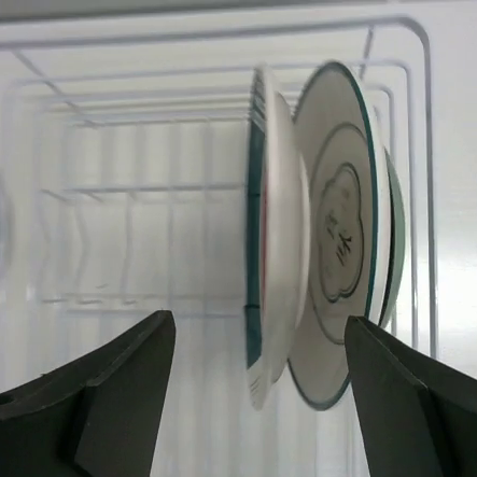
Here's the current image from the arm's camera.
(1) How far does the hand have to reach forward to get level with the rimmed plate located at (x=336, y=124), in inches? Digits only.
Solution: 5.2
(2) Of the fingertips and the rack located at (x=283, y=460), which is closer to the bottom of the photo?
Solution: the rack located at (x=283, y=460)
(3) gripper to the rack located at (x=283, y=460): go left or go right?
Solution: right
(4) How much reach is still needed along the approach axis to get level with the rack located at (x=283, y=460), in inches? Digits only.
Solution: 1.1
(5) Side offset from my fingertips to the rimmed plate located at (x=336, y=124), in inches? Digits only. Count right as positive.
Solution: 1.7
